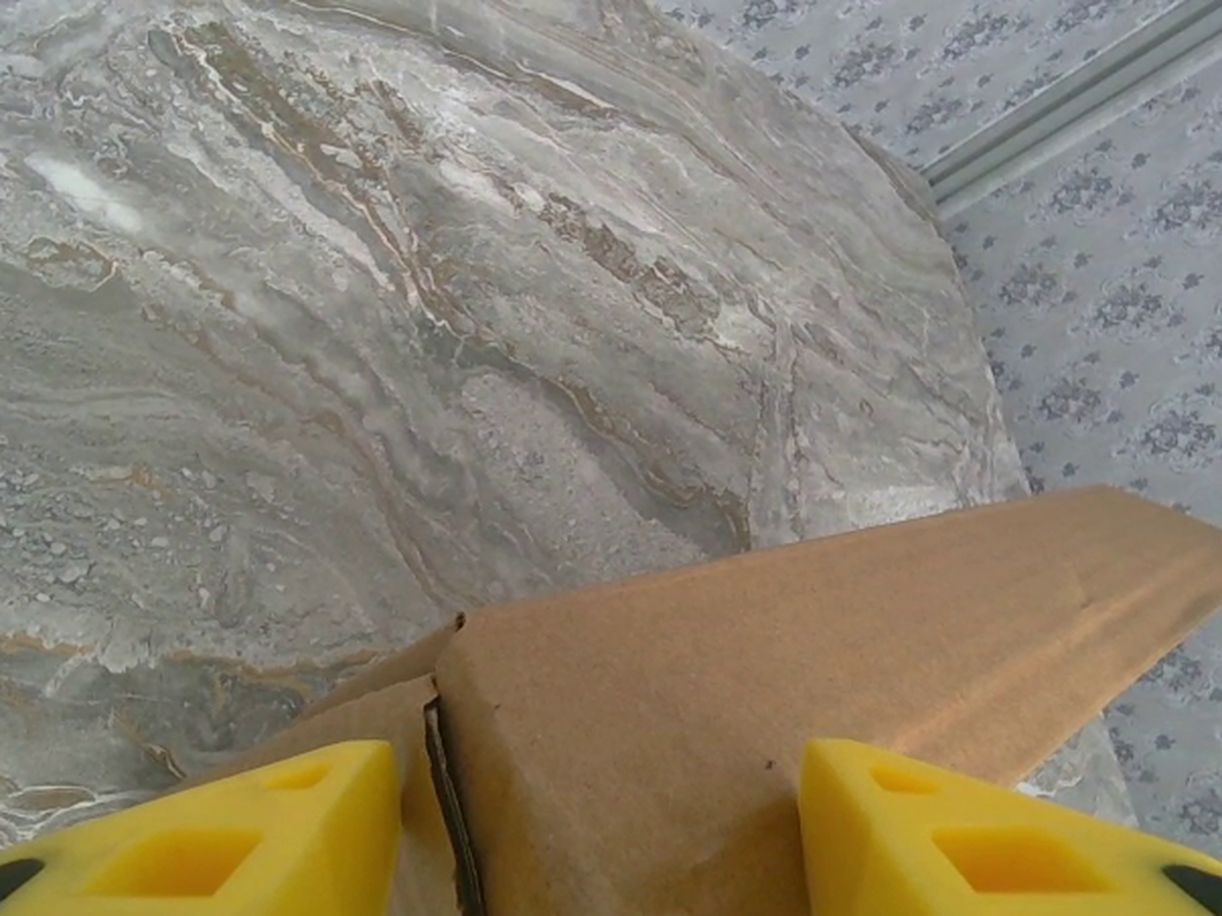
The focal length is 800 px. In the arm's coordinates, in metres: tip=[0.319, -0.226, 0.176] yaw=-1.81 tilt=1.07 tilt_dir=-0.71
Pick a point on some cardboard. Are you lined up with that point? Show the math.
Cardboard: pixel (629, 720)
Spot straight below the gripper: (594, 786)
Error right in the picture ≈ 0.004 m
Error up in the picture ≈ 0.008 m
Picture right, in the arm's axes = (cos(yaw), sin(yaw)) = (cos(-1.81), sin(-1.81)) = (-0.237, -0.972)
Picture up, in the arm's axes = (-sin(yaw), cos(yaw)) = (0.972, -0.237)
Move = error right × picture right + error up × picture up = 0.004 × (-0.237, -0.972) + 0.008 × (0.972, -0.237) = (0.007, -0.006) m
Goal = tip + move = (0.319, -0.226) + (0.007, -0.006) = (0.326, -0.232) m
Distance to move = √(0.007² + (-0.006)²) = 0.009 m
Lined up (within 0.02 m)? 0.009 < 0.02, so yes
